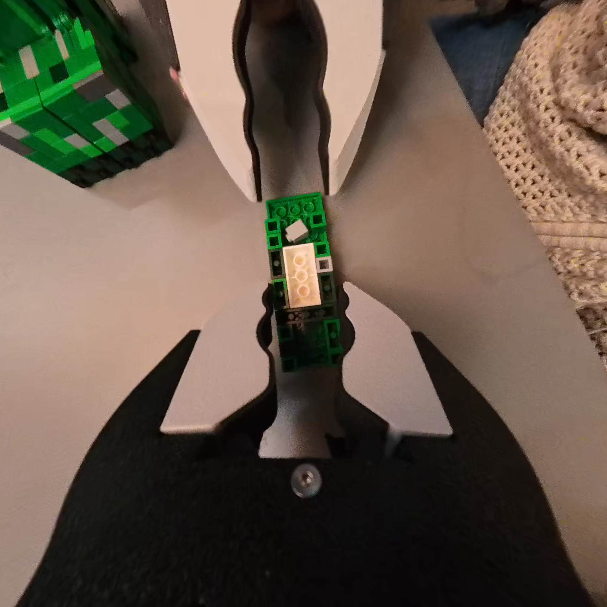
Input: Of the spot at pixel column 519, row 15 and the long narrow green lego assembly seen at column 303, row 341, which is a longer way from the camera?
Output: the spot at pixel column 519, row 15
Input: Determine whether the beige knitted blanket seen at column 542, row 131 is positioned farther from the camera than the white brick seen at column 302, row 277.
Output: yep
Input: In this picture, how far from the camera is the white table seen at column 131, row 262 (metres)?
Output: 0.160 m
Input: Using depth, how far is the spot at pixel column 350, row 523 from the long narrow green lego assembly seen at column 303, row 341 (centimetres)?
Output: 9.1 cm
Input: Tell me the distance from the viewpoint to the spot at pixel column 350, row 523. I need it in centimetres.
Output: 4.4 cm
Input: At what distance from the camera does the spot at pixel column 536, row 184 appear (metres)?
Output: 0.184 m
